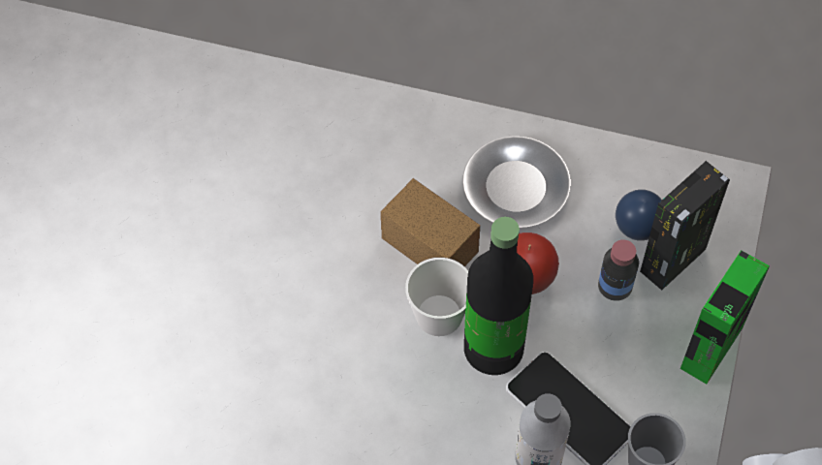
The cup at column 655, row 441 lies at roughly 1.74 m from the camera.
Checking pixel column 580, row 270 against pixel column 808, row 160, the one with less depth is pixel column 580, row 270.
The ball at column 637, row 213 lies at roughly 1.85 m from the camera.
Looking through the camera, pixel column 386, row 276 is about 1.88 m away.
